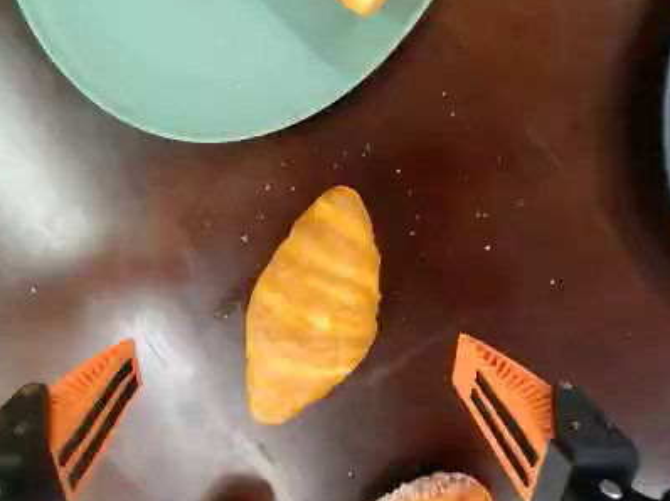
Of point (645, 283) and point (162, 234), nearest the camera position is point (645, 283).
Of point (182, 395) and point (339, 335), nearest the camera position is point (339, 335).
Of the table @ (517, 251) and point (197, 340), nearest the camera position is the table @ (517, 251).
